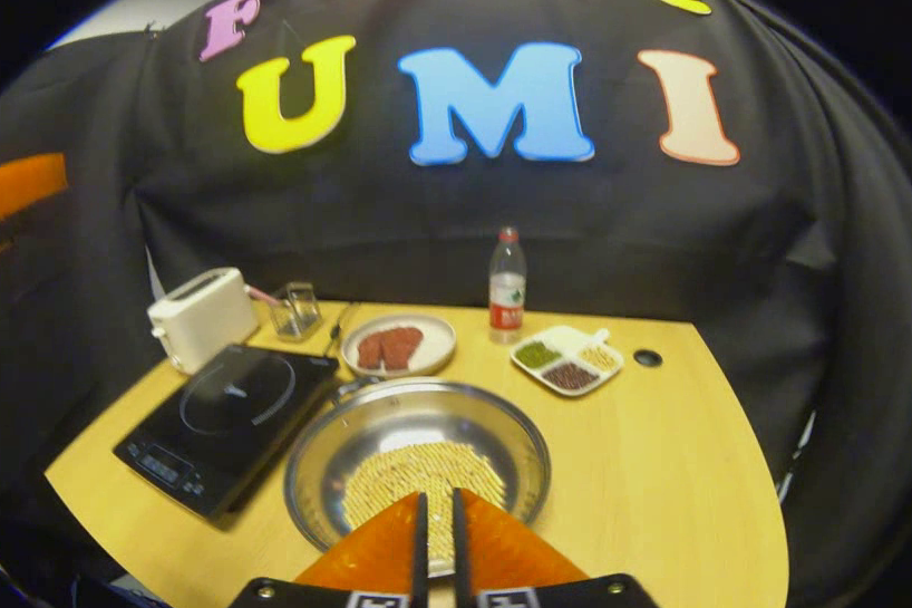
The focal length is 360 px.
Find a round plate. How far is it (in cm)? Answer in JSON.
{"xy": [432, 355], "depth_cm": 63.1}
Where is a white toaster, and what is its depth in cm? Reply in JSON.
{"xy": [203, 316], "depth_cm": 56.7}
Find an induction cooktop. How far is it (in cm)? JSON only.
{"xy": [213, 433], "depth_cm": 38.7}
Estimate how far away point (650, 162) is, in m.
0.483
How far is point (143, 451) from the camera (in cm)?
34.2
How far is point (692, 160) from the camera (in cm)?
44.2
